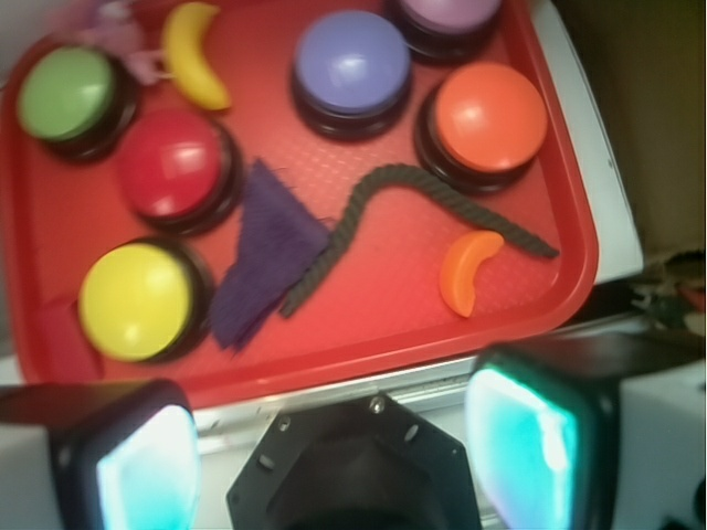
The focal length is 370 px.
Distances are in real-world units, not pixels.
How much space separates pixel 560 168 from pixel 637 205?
7.7 centimetres

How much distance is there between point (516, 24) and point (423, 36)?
7.3cm

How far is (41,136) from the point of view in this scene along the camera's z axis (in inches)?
9.38

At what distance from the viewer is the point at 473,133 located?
223mm

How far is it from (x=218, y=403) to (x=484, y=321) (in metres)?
0.187

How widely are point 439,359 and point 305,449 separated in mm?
104

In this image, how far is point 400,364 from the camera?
23.7cm

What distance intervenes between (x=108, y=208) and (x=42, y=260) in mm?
66

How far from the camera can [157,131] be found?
0.755 ft

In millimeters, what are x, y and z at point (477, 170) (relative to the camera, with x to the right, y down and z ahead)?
(91, -64, 231)

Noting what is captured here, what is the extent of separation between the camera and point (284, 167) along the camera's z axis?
257 mm

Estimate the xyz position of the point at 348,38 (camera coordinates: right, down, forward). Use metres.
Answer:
(0.008, -0.147, 0.224)

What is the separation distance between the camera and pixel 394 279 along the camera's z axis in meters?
0.252

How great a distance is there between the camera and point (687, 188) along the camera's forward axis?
0.721ft

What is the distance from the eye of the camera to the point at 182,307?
8.93 inches

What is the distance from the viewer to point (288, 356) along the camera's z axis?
0.252m

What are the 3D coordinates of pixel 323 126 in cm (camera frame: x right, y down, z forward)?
(-0.9, -9.8, 24.8)

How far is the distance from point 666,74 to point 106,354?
1.419ft
